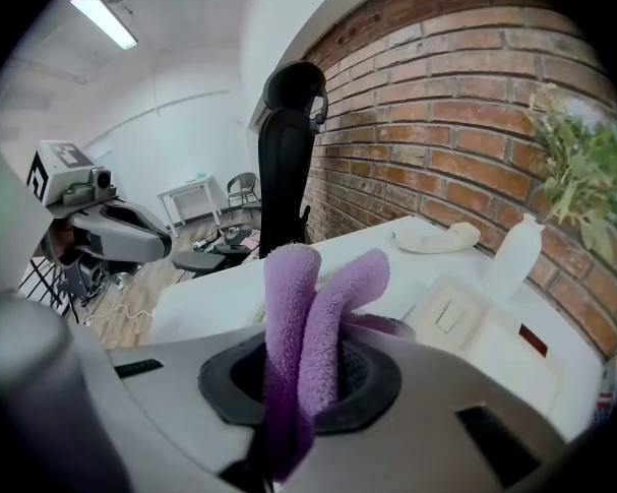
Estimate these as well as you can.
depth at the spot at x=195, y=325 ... 15.6 centimetres
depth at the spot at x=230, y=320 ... 16.5 centimetres
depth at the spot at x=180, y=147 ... 178.3 centimetres
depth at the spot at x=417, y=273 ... 20.8 centimetres
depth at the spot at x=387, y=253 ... 25.4 centimetres
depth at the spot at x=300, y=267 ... 8.7 centimetres
